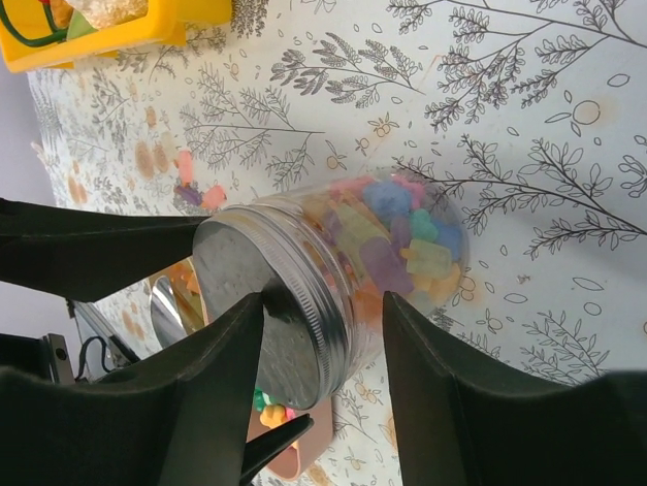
- range to the spot at pixel (388, 223) (cm): 17
- range to the spot at pixel (140, 72) (cm): 38
- range to the spot at pixel (69, 331) (cm): 87
- range to the spot at pixel (162, 257) (cm): 18
- range to the spot at pixel (47, 298) (cm): 81
- range to the spot at pixel (276, 333) (cm): 15
- distance camera to the spot at pixel (426, 187) (cm): 20
- Euclidean distance the spot at pixel (69, 331) to the spot at pixel (162, 257) (cm): 86
